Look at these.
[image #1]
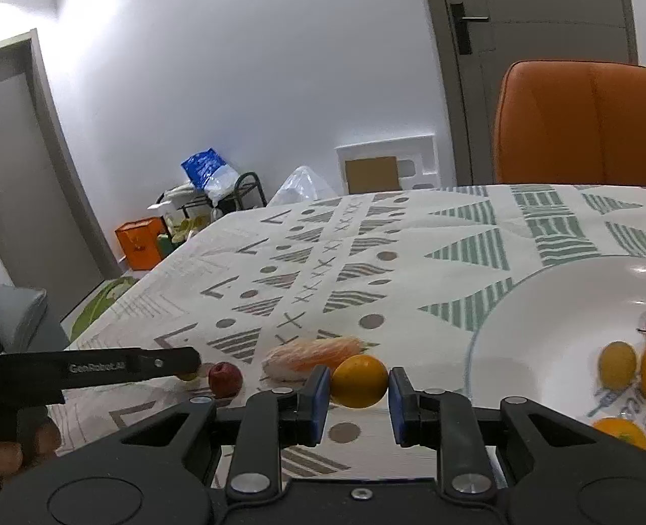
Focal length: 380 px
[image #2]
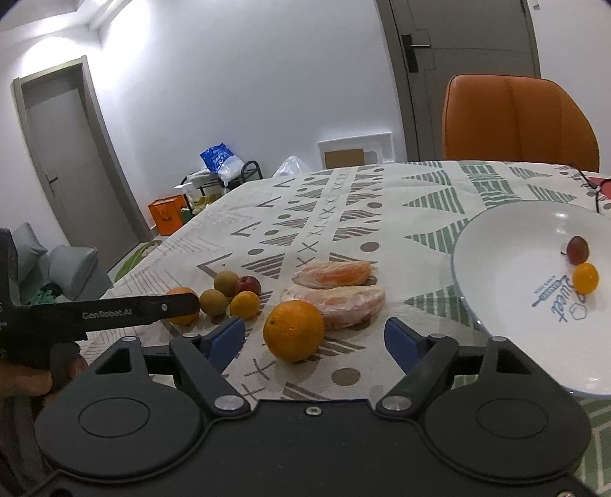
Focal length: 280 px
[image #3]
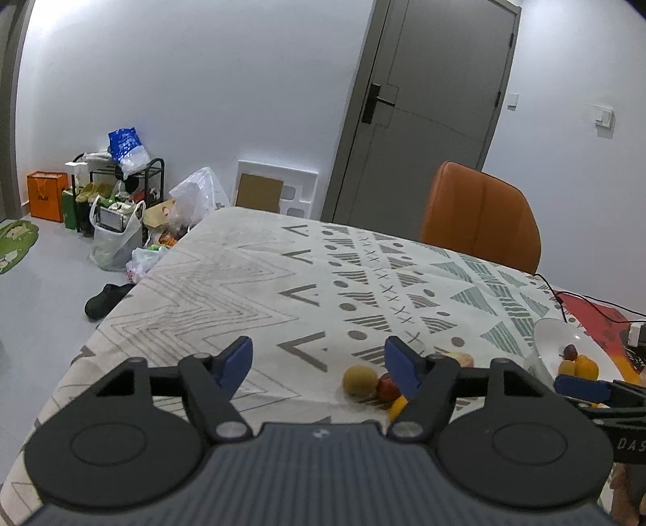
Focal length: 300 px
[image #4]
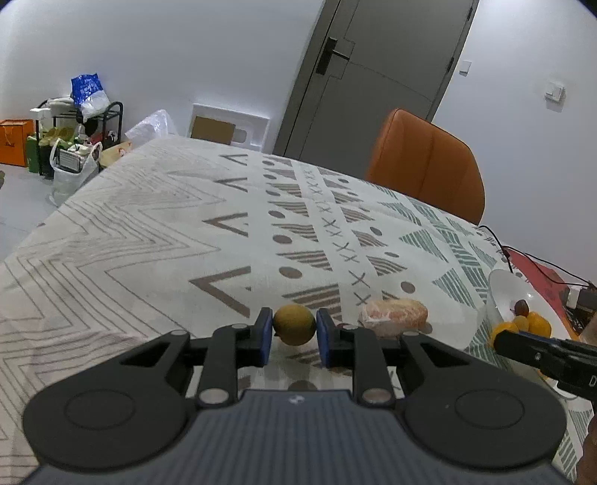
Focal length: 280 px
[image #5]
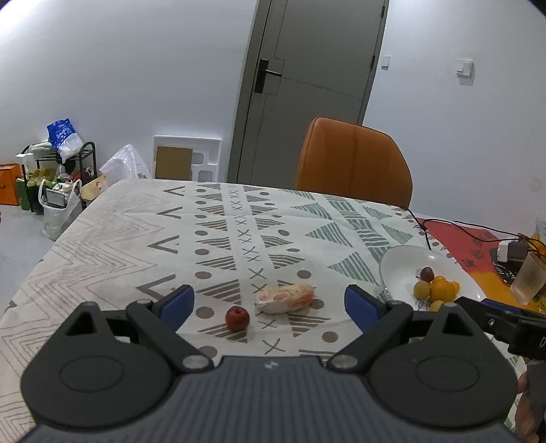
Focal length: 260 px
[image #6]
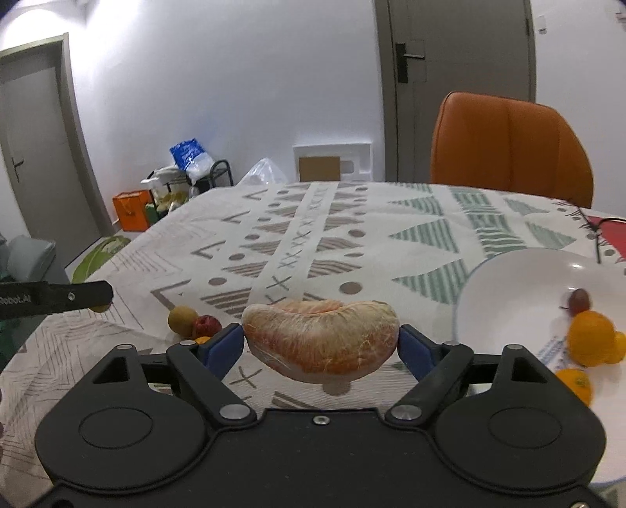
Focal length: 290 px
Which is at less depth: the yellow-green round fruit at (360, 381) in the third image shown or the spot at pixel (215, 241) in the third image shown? yellow-green round fruit at (360, 381) in the third image shown
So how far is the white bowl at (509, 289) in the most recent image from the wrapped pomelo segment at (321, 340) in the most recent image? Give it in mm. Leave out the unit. 168
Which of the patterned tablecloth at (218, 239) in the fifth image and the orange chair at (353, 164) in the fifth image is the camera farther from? orange chair
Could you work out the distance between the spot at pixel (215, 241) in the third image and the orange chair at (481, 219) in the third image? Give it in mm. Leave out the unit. 747
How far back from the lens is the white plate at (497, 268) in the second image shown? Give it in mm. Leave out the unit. 193
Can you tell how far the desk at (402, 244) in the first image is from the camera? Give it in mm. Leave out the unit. 353
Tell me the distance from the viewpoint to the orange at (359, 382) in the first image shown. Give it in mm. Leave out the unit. 124
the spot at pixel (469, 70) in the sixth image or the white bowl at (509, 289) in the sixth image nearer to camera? white bowl at (509, 289) in the sixth image
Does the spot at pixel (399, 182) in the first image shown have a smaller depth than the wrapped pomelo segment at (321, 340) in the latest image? no
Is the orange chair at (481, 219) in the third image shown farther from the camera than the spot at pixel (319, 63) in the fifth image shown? no
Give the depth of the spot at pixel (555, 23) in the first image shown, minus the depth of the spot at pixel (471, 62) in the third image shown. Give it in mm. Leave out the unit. -189
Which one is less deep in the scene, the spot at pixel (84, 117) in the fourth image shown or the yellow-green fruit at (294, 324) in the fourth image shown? yellow-green fruit at (294, 324) in the fourth image shown
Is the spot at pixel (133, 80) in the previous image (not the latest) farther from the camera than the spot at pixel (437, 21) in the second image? yes
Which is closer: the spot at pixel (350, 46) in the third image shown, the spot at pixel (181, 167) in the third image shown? spot at pixel (350, 46) in the third image shown
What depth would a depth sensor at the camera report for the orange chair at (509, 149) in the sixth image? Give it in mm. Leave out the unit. 575
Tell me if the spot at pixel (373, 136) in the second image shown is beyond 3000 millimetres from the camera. no
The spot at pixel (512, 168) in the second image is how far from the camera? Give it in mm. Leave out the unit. 360
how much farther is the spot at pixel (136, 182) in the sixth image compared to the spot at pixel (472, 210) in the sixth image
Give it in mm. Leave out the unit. 1695
